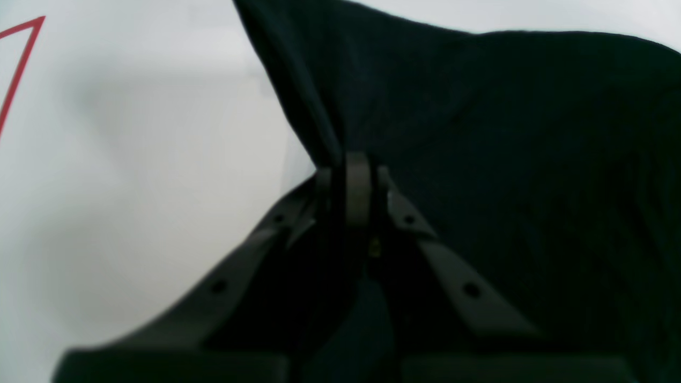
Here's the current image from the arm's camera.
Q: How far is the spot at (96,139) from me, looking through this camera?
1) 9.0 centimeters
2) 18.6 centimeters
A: 2
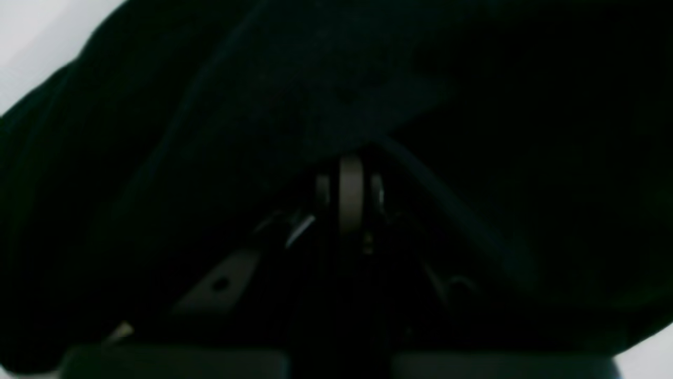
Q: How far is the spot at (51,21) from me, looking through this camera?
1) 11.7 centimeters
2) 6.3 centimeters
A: 1
